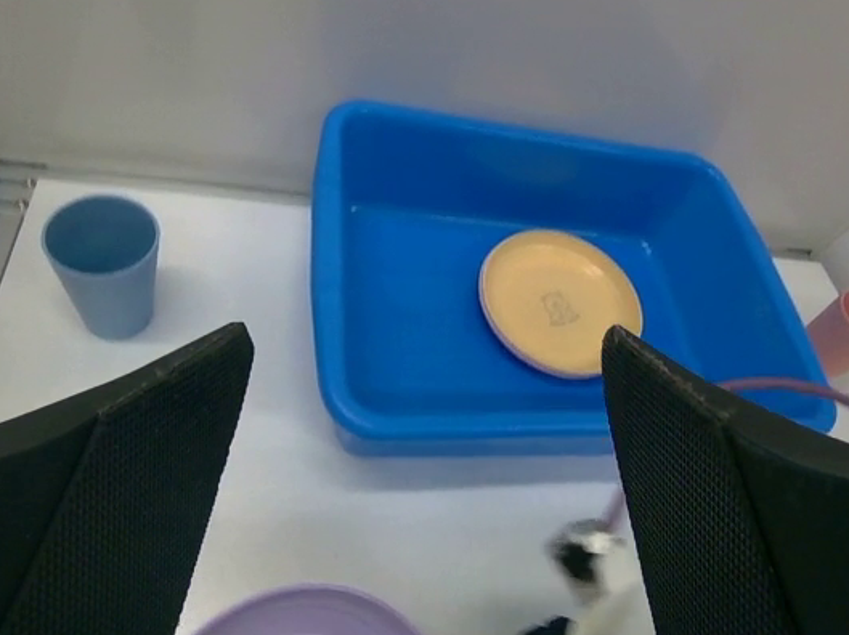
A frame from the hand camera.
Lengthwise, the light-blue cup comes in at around 0.132 metres.
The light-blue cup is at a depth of 0.570 metres.
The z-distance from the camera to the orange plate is 0.766 metres.
